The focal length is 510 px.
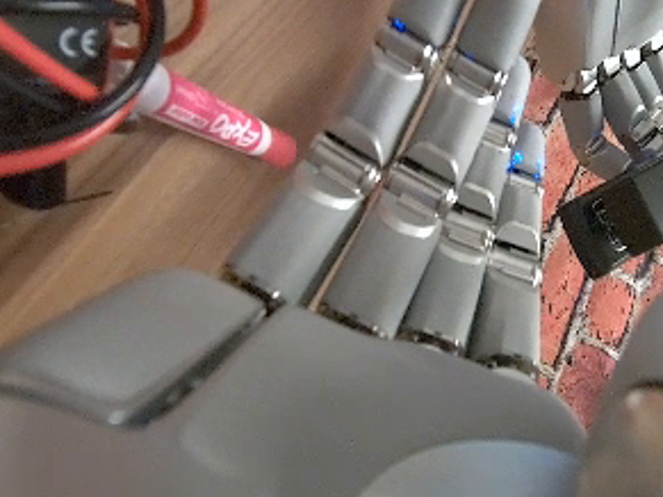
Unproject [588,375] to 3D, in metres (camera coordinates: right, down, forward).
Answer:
(0.307, 0.144, 0.561)

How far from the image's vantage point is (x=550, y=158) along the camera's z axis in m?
0.677

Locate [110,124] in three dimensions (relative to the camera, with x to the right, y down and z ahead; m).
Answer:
(-0.044, -0.024, 0.123)

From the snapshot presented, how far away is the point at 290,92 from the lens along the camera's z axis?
0.290m

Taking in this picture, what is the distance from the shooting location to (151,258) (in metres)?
0.262

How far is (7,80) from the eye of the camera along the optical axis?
0.359 feet

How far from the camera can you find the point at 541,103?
0.721 metres

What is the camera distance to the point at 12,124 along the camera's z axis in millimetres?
120

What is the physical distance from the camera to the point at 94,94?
0.398 feet

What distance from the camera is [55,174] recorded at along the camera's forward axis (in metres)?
0.141

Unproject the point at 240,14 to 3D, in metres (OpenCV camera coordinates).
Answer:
(-0.036, -0.092, 0.231)

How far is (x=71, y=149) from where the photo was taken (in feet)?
0.390

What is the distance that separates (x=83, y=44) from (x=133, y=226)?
126 millimetres

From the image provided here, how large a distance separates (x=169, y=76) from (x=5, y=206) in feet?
0.201

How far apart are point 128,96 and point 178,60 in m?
0.103

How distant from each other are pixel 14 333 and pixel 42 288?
0.055ft
